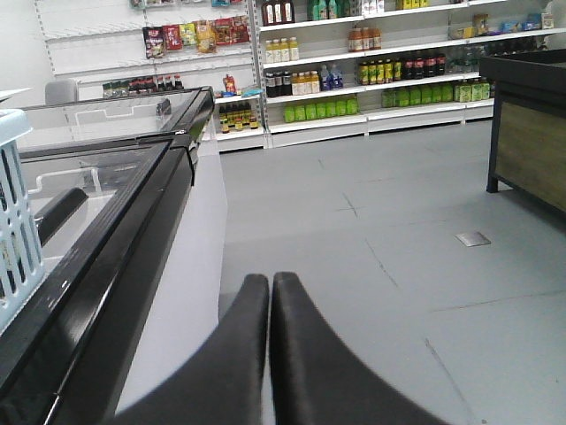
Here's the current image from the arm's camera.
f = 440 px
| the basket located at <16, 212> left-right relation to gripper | left |
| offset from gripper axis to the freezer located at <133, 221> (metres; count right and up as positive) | (-0.161, -0.155) |
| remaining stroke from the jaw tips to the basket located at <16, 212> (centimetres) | 23.6 |
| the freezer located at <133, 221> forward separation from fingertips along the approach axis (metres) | 0.380 |
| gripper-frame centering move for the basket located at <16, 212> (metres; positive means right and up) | (-0.208, -0.078) |
